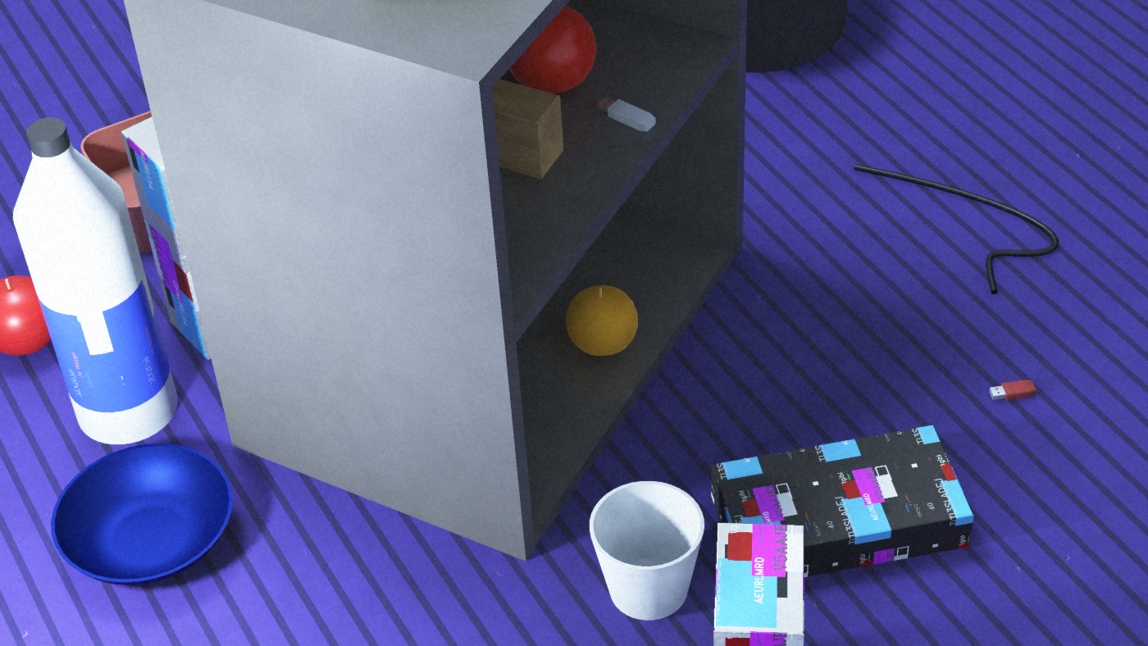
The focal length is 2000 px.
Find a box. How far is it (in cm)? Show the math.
Location: (852, 498)
Edge pixels: (831, 444), (853, 567)
Apparent span = sqrt((853 - 831)^2 + (567 - 444)^2) = 125 px
Physical span: about 10.6 cm
Depth = focal length * physical span / apparent span = 2000 * 10.6 / 125 = 169.6 cm
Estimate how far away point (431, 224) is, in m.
1.388
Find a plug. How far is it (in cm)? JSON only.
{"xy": [627, 114], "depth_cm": 160.2}
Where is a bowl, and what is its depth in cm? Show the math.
Location: (142, 514)
Edge pixels: (54, 544), (230, 485)
Apparent span = sqrt((230 - 54)^2 + (544 - 485)^2) = 186 px
Physical span: about 14.6 cm
Depth = focal length * physical span / apparent span = 2000 * 14.6 / 186 = 157.0 cm
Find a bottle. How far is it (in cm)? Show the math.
Location: (93, 291)
Edge pixels: (37, 294), (142, 265)
Apparent span = sqrt((142 - 37)^2 + (294 - 265)^2) = 109 px
Physical span: about 8.6 cm
Depth = focal length * physical span / apparent span = 2000 * 8.6 / 109 = 157.8 cm
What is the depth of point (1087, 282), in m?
1.811
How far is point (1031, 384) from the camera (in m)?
1.713
